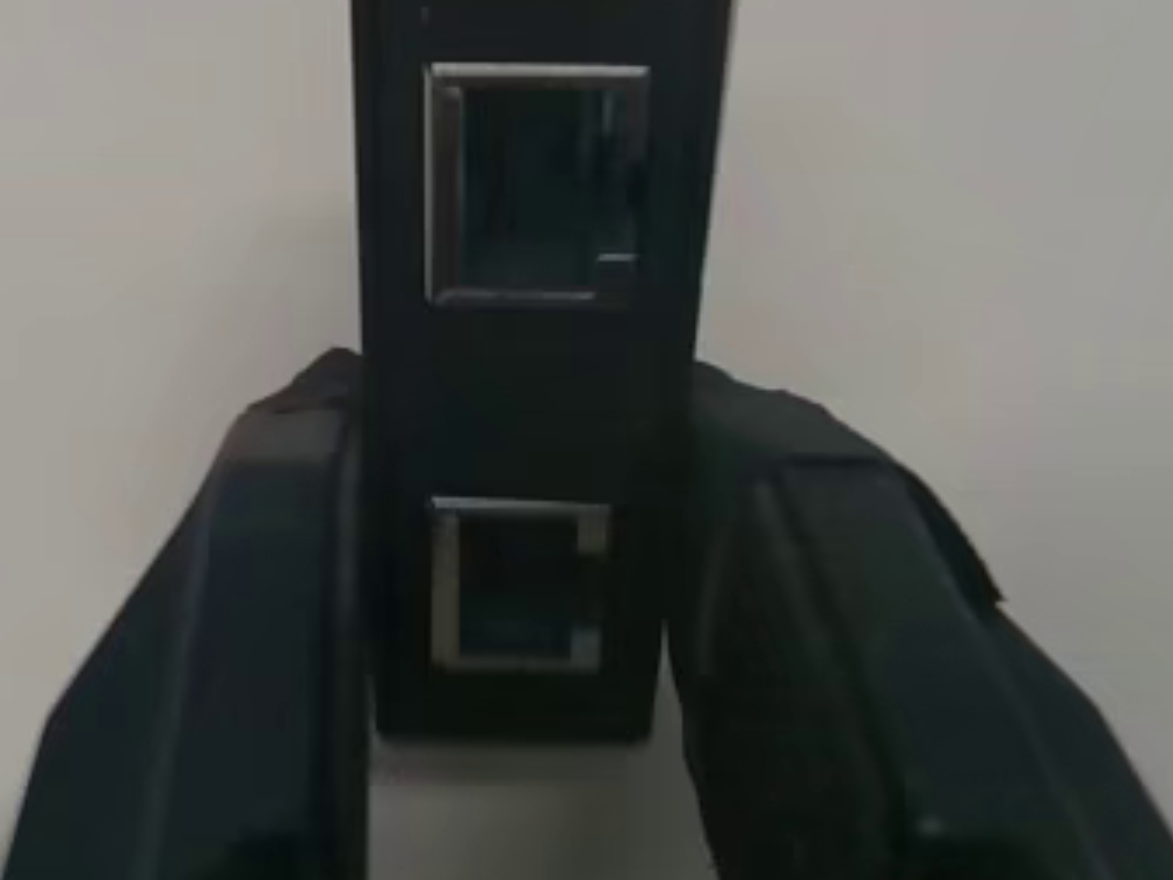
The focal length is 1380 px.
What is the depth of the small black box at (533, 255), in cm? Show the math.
Physical span ≈ 2.0 cm
Edge pixels: (360, 255), (701, 255)
Span in the image = 701 - 360 = 341 px
Depth = focal length × physical span / span in the image = 1380 × 2.0 / 341 = 8.1 cm
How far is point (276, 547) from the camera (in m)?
0.068
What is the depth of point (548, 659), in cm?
8.8
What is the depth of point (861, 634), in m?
0.064
